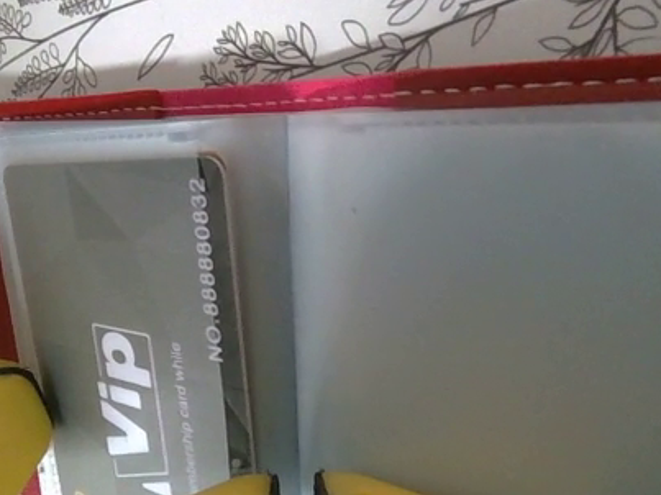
1. Which object has the greater depth, the credit card seen at (130, 308) or the card holder seen at (548, 82)? Answer in JSON.
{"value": "credit card"}
2. I'm wondering how far the card holder seen at (548, 82) is from the credit card seen at (130, 308). In millimeters, please. Answer in JSON.
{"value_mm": 70}
3. distance camera point (261, 449)
In millimeters, please. Answer in JSON.
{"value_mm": 98}
4. Depth reading at point (310, 107) (millimeters)? Answer in JSON.
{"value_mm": 87}
5. Find the distance between point (548, 351) and the camera. In millimeters, please. Answer in JSON.
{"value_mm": 72}
